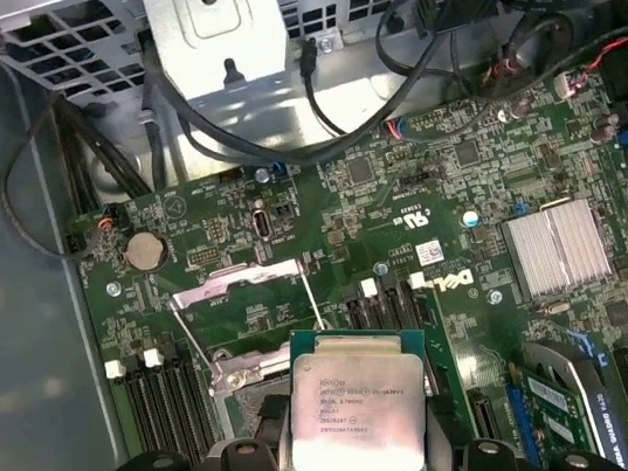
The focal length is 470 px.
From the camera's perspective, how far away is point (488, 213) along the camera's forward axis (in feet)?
0.812

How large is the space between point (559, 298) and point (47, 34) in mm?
276

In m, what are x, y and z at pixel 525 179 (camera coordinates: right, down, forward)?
(0.115, -0.030, 0.247)

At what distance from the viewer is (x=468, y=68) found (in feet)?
0.849

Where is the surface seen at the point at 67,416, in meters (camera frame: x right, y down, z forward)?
(-0.113, 0.083, 0.215)

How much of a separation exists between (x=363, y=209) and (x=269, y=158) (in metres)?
0.060

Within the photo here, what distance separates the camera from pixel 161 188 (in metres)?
0.267

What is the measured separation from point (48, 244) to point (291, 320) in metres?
0.131

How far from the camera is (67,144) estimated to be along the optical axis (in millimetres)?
272

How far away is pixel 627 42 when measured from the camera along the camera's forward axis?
0.220 meters

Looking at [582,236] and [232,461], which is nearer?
[232,461]

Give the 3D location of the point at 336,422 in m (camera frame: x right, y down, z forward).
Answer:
(0.007, 0.060, 0.149)

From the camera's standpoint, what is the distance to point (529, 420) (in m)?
0.229

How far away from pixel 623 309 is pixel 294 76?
0.729 ft

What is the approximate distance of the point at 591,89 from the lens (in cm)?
24.8

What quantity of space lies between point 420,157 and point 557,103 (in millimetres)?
81

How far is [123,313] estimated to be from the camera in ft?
0.830

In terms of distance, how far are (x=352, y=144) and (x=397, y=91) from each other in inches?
1.39

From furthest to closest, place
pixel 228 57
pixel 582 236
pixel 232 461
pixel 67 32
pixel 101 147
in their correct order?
1. pixel 101 147
2. pixel 582 236
3. pixel 67 32
4. pixel 228 57
5. pixel 232 461

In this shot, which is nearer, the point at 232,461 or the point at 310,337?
the point at 232,461

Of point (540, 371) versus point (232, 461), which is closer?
point (232, 461)

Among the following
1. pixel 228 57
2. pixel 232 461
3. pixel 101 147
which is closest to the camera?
pixel 232 461

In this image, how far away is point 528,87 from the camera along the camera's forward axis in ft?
0.733
